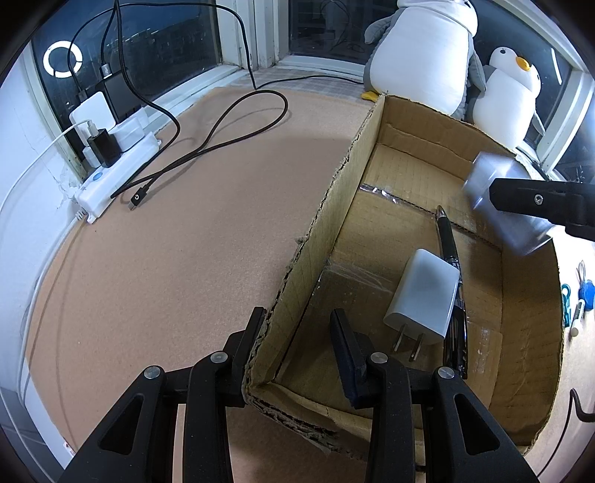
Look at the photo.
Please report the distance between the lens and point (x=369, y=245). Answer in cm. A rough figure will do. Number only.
16
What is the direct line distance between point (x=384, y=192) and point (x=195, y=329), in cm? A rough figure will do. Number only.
18
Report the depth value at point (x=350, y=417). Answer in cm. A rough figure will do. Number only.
10
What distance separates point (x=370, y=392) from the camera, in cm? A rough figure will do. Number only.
7
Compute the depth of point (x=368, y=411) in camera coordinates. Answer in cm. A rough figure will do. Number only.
10
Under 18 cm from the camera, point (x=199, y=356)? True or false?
true
